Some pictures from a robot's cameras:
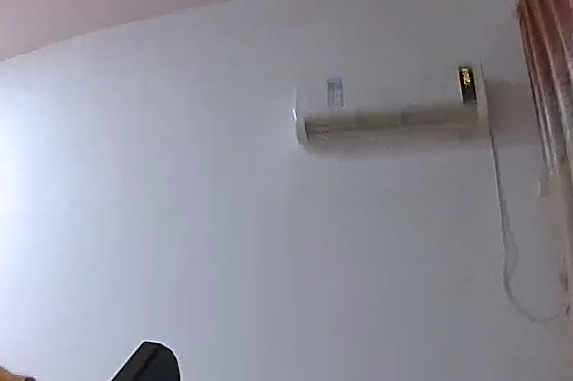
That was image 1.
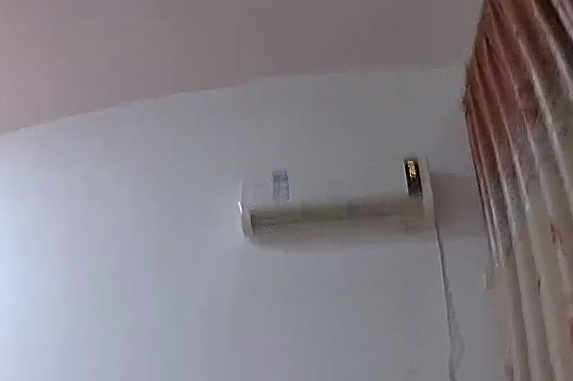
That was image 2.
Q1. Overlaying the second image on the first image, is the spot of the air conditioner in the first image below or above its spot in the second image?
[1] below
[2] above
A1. [2] above

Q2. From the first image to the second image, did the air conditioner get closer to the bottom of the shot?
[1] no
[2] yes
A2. [2] yes

